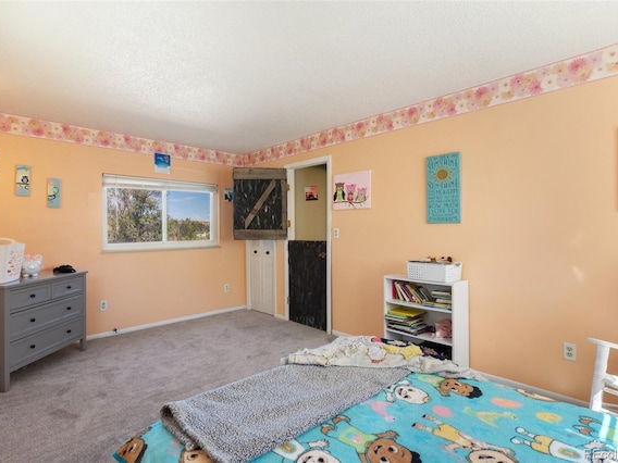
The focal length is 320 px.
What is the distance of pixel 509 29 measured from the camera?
1.90m

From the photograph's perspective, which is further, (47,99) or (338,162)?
(338,162)

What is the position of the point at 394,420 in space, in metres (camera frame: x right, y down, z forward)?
(0.34, 0.75, 1.28)

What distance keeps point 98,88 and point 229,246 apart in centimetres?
281

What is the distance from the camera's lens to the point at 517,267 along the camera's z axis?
249 centimetres

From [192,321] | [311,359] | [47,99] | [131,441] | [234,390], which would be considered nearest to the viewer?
[131,441]

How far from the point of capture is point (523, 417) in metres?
1.29

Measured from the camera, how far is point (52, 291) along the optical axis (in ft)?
9.74

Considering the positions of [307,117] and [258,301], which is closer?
[307,117]

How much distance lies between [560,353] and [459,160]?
1630 millimetres

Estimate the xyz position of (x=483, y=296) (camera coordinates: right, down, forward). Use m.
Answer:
(1.44, 0.54, 2.67)

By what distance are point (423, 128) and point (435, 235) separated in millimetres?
997

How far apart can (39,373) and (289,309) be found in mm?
2688

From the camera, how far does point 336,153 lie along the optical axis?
3752 mm

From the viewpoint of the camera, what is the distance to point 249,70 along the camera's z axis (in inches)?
91.2

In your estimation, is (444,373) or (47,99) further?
(47,99)

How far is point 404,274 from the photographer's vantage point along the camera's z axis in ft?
10.2

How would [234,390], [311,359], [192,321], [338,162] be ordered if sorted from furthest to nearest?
[192,321]
[338,162]
[311,359]
[234,390]

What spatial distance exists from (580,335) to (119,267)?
4.53 metres

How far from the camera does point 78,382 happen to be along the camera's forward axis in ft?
8.67

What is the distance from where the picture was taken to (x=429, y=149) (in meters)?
2.97

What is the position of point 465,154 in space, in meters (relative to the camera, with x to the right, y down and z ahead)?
(1.32, -0.65, 2.74)

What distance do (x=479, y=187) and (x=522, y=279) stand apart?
794 millimetres
